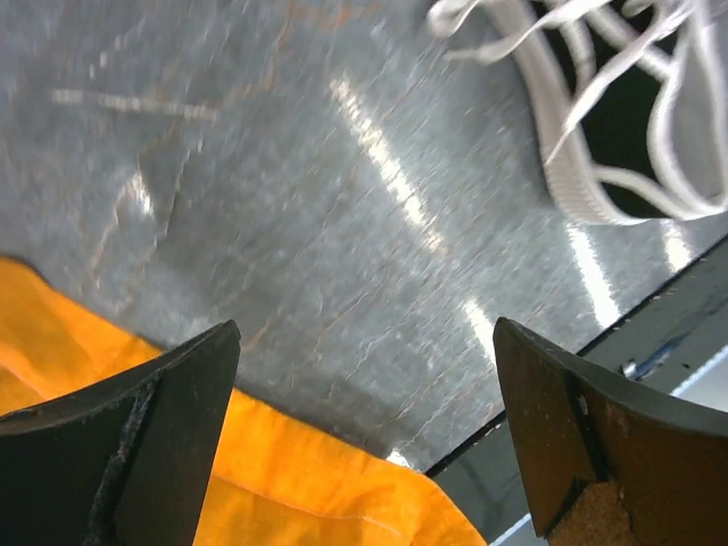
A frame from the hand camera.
Judging from the image, how far is the orange Mickey Mouse shirt seen at x=249, y=478 from the surface at x=69, y=139 in inches?

7.6 inches

Say the depth of the orange Mickey Mouse shirt seen at x=249, y=478. I need it in inches.

9.7 inches

Give me the depth of the surface at x=69, y=139. I need it in inches.

7.7 inches

Quick one: depth of the surface at x=17, y=69 in inches?

7.2 inches

How far does the surface at x=631, y=203 lie from the point of view of this shot in inches?

9.5 inches

